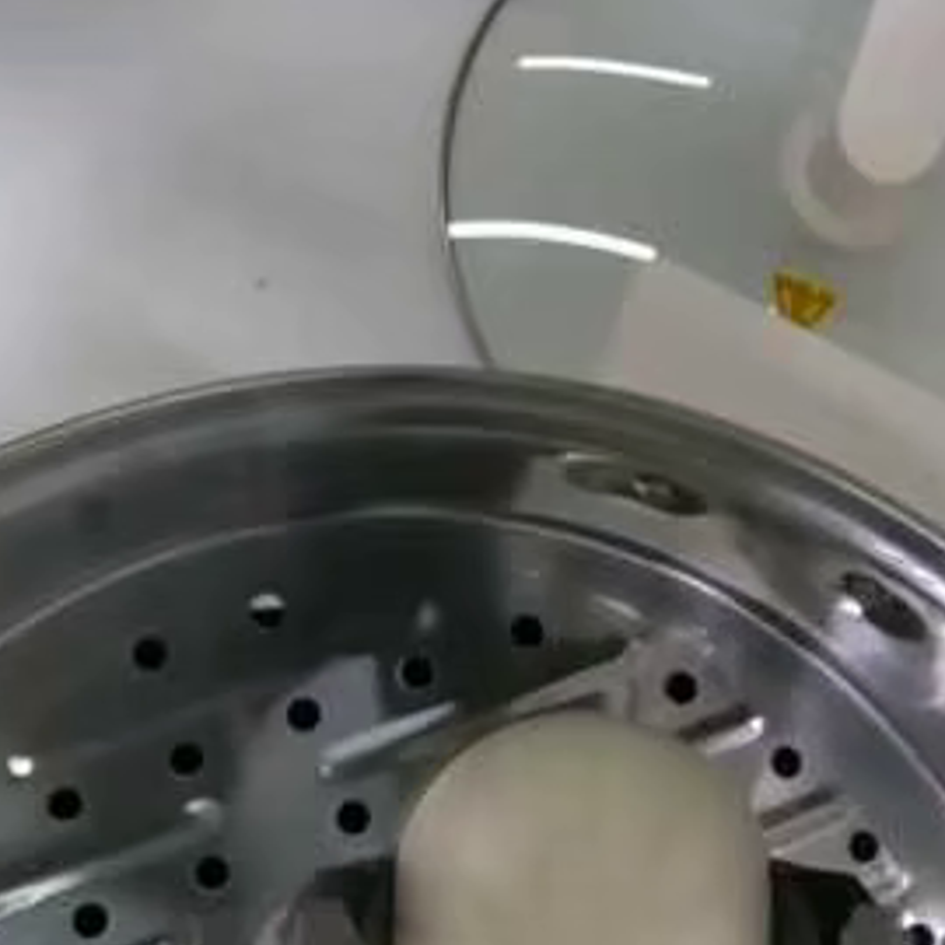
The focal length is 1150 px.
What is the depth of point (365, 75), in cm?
42.2
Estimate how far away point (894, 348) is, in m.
0.43
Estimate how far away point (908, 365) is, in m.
0.43
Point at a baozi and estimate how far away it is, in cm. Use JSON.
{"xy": [572, 859], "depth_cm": 22.6}
